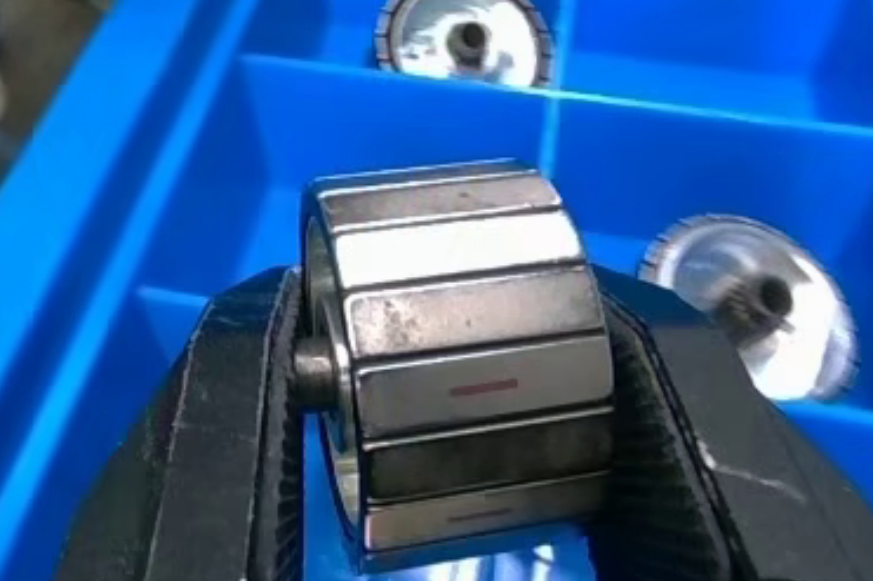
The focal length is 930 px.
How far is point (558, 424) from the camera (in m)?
0.077
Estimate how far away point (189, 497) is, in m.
0.065
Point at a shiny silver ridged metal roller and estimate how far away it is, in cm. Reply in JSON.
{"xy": [452, 361], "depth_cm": 7.7}
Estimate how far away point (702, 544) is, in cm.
6.4
